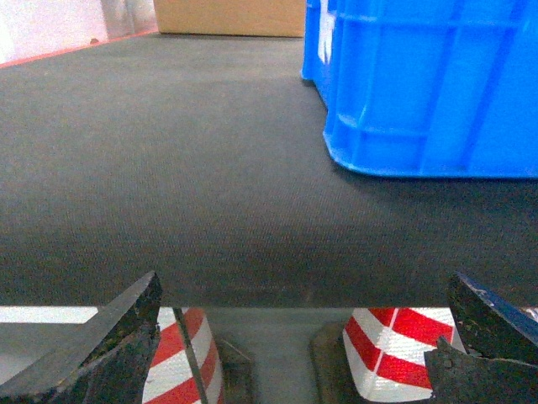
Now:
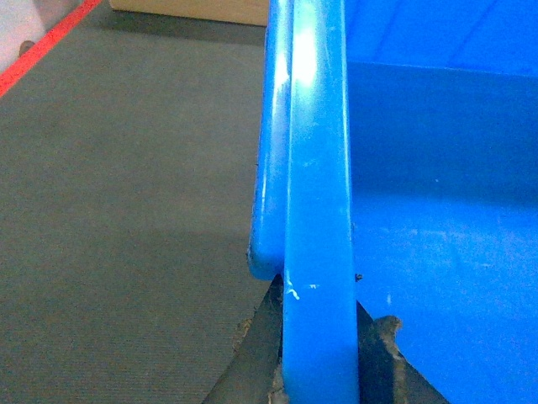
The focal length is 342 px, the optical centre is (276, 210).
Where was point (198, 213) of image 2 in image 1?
[258, 87]
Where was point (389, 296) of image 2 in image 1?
out of view
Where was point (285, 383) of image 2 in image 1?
moved
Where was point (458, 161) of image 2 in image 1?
out of view
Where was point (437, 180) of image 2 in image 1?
out of view
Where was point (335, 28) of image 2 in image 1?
out of view
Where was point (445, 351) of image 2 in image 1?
out of view
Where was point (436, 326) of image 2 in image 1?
out of view
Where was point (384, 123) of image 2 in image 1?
out of view
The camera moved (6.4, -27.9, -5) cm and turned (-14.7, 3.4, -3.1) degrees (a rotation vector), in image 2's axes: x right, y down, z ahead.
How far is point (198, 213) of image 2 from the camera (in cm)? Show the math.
Same point in image 1: (258, 87)
Lens distortion: small
Without the rotation = (258, 87) rotated by (14.7, -3.4, 3.1) degrees = (244, -27)
Parallax in y = -27 - 213 = -240 px
Pixels from centre = -27 - 210 = -237 px
Depth = (focal length * move down - pixels from centre * move ahead) / parallax = (342 * (-27.9) - (-237) * (-5)) / (-240) = (-9541.8 - 1185) / (-240) = -10726.8 / (-240) = 44.7 cm
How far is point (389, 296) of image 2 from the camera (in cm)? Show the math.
Same point in image 1: out of view, so can't triangulate
Depth ~ 23.6 cm
